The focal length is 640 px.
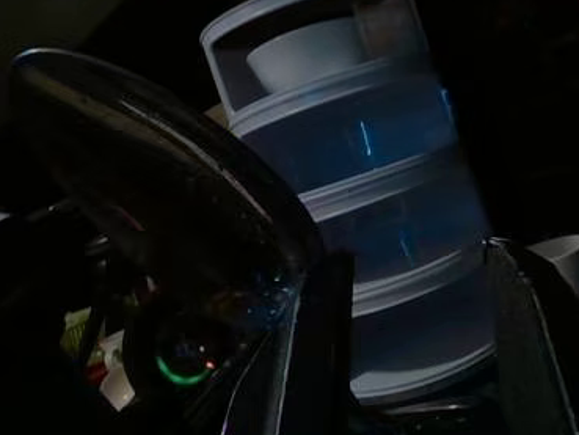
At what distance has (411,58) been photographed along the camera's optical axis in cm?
58.4

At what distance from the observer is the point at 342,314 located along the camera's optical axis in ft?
0.281

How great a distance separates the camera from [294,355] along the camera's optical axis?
7.7 cm

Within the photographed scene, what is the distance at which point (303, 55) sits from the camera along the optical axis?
0.575 m

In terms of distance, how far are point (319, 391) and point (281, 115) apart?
500 mm

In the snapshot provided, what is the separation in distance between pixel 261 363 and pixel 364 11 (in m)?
0.549

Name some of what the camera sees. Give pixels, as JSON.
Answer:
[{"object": "ladle bowl", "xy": [171, 173]}]

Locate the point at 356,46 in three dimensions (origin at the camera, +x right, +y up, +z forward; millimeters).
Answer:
(63, 158, 575)

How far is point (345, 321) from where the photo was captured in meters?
0.085

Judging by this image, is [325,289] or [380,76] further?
[380,76]

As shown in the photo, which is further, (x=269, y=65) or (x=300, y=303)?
(x=269, y=65)

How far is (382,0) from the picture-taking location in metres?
0.585

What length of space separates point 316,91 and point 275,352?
1.640ft

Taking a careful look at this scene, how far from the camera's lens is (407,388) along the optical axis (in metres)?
0.540

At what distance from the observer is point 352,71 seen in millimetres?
563

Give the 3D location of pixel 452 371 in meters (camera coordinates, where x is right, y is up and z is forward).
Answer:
(0.138, -0.130, 0.532)

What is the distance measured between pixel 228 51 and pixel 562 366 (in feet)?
1.846

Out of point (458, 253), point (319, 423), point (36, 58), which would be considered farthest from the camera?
point (458, 253)
